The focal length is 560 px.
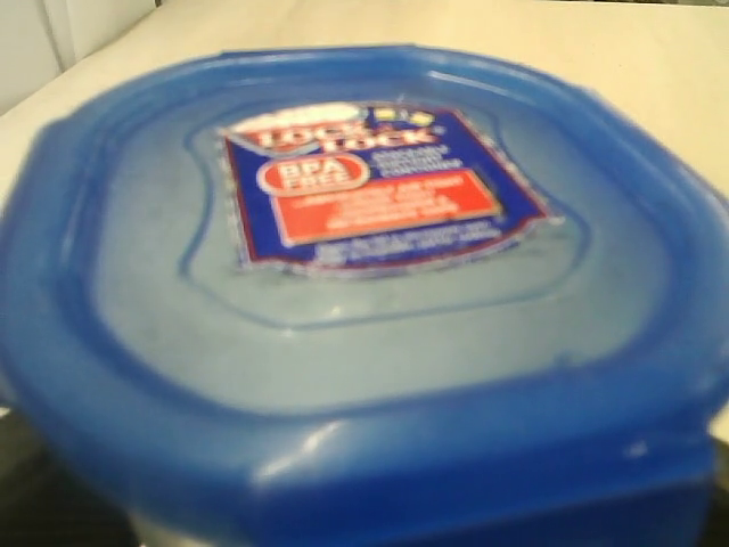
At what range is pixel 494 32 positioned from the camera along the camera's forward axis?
1.877ft

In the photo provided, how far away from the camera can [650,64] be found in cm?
49.8

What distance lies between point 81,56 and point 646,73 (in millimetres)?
533

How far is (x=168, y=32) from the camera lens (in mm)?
606

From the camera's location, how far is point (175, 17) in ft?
2.101

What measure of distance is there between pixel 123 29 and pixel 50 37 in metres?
0.104

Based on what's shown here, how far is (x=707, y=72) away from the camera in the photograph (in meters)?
0.481

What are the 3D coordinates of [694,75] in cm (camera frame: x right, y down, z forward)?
(27.9, -14.5, 47.6)

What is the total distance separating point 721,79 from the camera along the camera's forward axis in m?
0.471

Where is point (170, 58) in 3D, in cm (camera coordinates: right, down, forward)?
(-18.7, -18.4, 55.0)

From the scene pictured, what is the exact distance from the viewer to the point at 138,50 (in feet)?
1.866

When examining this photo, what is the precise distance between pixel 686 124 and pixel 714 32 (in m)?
0.208

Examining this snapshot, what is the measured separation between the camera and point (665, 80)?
473 millimetres
